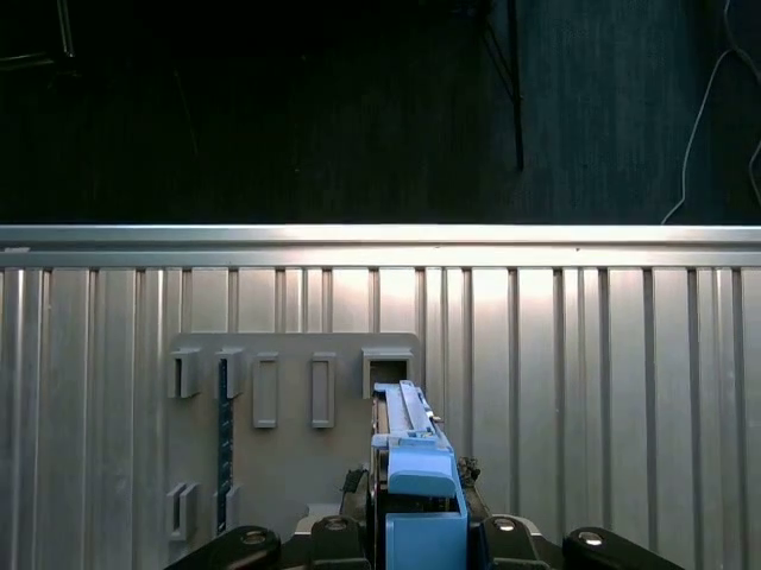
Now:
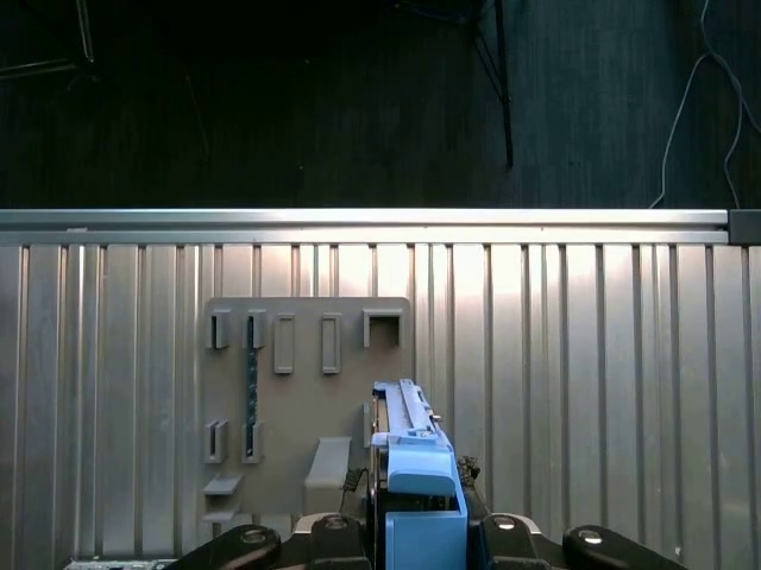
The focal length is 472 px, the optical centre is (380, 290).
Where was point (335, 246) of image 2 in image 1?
[329, 270]
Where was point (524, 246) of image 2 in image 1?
[558, 270]
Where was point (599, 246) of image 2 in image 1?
[648, 270]
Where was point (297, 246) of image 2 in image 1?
[283, 270]
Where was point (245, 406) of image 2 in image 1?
[217, 470]
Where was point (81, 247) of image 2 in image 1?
[20, 271]
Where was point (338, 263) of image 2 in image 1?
[332, 290]
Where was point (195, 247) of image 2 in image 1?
[159, 271]
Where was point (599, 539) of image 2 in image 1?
on the gripper
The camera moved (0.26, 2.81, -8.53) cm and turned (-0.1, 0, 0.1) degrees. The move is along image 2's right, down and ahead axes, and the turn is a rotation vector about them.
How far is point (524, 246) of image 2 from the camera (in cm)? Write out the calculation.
Same point in image 1: (558, 270)
Lens distortion: small
With the camera's turn undone = (558, 270) rotated by (0.1, 0, -0.1) degrees = (558, 269)
Parallax in x = 558 − 524 = 34 px
Pixels from centre = 558 − 380 = 178 px
Depth = (focal length × move right − pixels from centre × move ahead) / parallax = (472 × 0.26 − 178 × (-8.53)) / 34 = (122.72 − (-1518.34)) / 34 = 1641.06 / 34 = 48.3 cm
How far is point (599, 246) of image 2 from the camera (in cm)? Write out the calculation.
Same point in image 1: (648, 270)
Lens distortion: small
With the camera's turn undone = (648, 270) rotated by (0.1, 0, -0.1) degrees = (648, 269)
Parallax in x = 648 − 599 = 49 px
Pixels from centre = 648 − 380 = 268 px
Depth = (focal length × move right − pixels from centre × move ahead) / parallax = (472 × 0.26 − 268 × (-8.53)) / 49 = (122.72 − (-2286.04)) / 49 = 2408.76 / 49 = 49.2 cm
